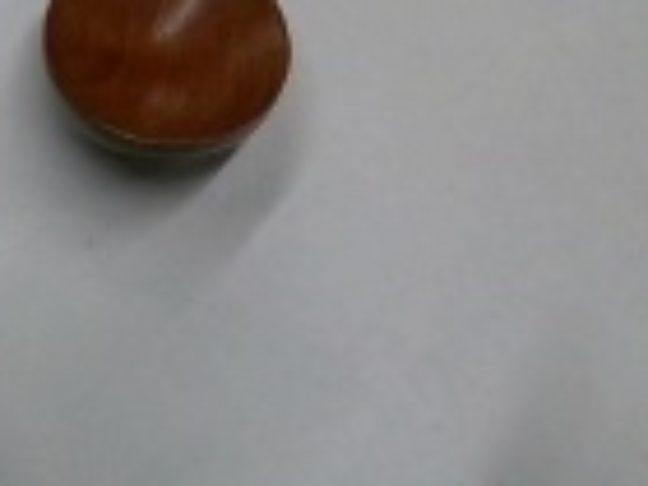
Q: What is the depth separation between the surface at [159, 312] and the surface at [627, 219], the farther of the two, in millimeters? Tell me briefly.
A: About 29 mm further away.
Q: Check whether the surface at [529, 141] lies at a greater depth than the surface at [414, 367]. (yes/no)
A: yes
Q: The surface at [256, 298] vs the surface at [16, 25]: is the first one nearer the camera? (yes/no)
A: yes
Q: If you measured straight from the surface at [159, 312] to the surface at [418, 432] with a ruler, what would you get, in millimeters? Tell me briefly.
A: About 43 mm apart.
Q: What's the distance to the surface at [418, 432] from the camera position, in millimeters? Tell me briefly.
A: 147 mm, roughly.
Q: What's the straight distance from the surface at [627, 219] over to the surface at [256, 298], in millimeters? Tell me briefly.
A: About 69 mm.
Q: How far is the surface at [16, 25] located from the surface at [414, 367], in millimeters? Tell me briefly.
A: approx 98 mm
